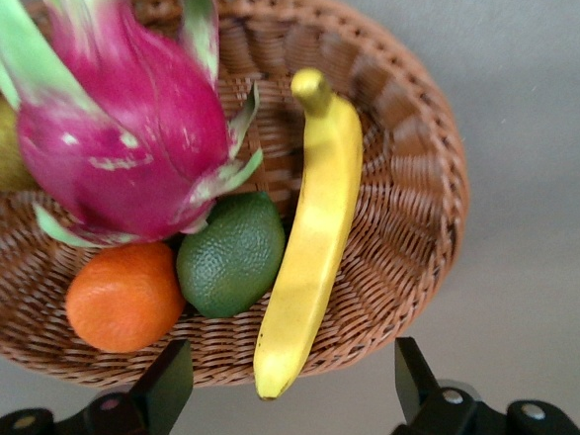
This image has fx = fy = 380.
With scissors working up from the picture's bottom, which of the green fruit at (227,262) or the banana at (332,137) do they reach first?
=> The green fruit.
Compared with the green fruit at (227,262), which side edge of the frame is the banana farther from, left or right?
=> Left.
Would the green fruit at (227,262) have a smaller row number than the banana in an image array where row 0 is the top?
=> No.
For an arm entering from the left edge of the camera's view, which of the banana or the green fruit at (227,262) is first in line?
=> The green fruit.
